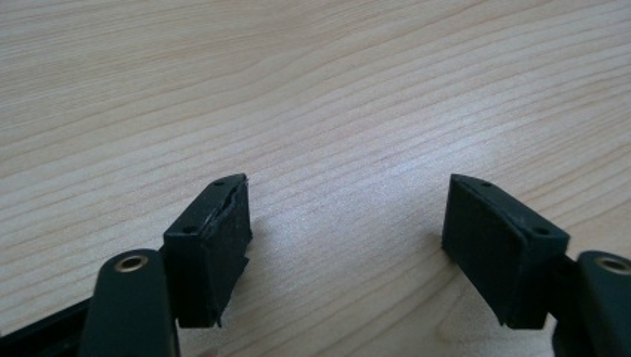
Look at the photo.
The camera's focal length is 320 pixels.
Camera-to-spot at pixel <418, 277> range in millimetres? No need to be exact. Just the number.
Answer: 102
Are the camera and the spot at pixel <106, 67> more than 300 mm apart?
Answer: no
For this image, determine the depth of the spot at pixel <533, 339>. I need it in millimetres. No need to be exact. Just the number.
Answer: 92
depth of the spot at pixel <539, 222>
I need it in millimetres. No need to be exact. Just the number.
Answer: 67
What's the length of the vector from the spot at pixel <106, 67> to the spot at pixel <418, 277> in millimetres? No need to be exact. Just the number.
Answer: 161
I'd like the distance from the camera to the spot at pixel <328, 197>. I need it in millimetres. No need to be exact. Just the number.
Answer: 115
